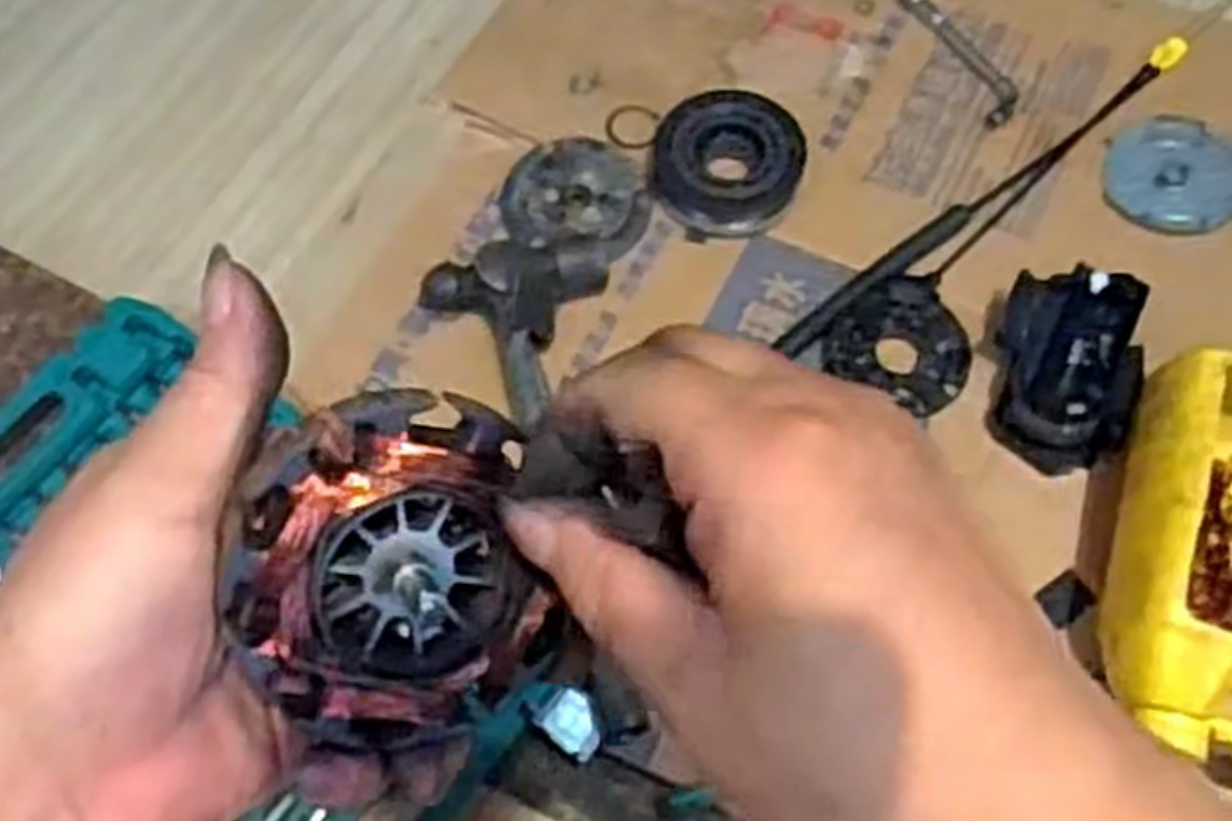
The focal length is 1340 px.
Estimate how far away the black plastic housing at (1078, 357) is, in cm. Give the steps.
Edge pixels: (1077, 265), (1076, 472)
Actual size ≈ 12.8 cm
Size in the image = √((1077 - 1076)² + (472 - 265)²) = 207 px
Distance from the camera = focal length · actual size / size in the image = 1340 · 12.8 / 207 = 82.9 cm
